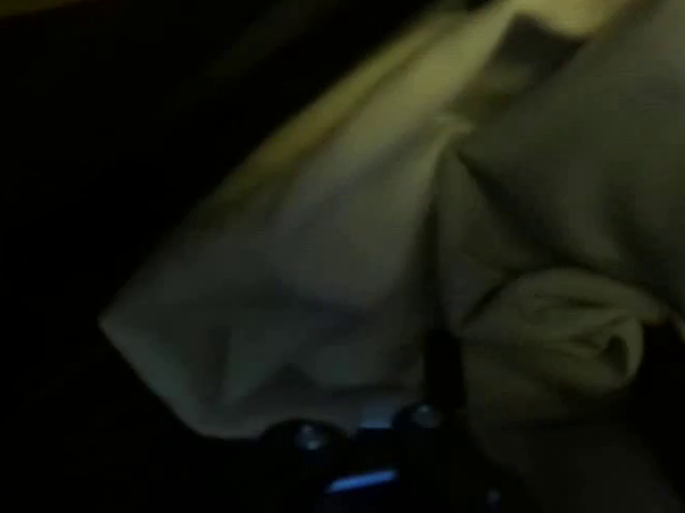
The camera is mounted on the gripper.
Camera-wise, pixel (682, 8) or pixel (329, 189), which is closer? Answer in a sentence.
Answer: Between pixel (682, 8) and pixel (329, 189), the one that comes first in depth is pixel (682, 8).
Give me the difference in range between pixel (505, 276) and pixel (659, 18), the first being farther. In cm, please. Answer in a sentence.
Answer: Seen from the camera, pixel (505, 276) lies further off than pixel (659, 18) by about 2.1 cm.
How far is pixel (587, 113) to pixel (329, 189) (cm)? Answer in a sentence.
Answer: As the crow flies, pixel (587, 113) to pixel (329, 189) is 4.5 cm.
